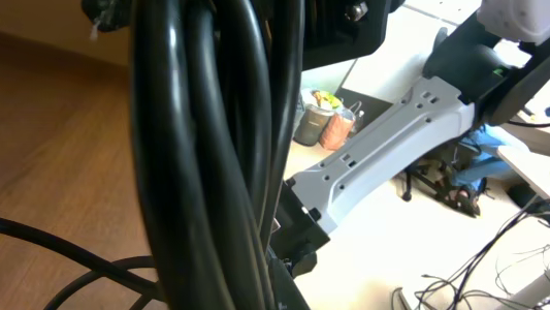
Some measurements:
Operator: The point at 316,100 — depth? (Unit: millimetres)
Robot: Approximately 2376 millimetres
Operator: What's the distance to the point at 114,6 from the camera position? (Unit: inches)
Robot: Approximately 5.3 inches
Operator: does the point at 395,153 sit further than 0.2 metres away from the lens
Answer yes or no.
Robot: Yes
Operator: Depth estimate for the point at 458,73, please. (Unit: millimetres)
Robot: Approximately 351 millimetres
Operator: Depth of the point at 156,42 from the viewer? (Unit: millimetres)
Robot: Approximately 65 millimetres
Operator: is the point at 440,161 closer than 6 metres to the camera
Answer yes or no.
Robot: Yes
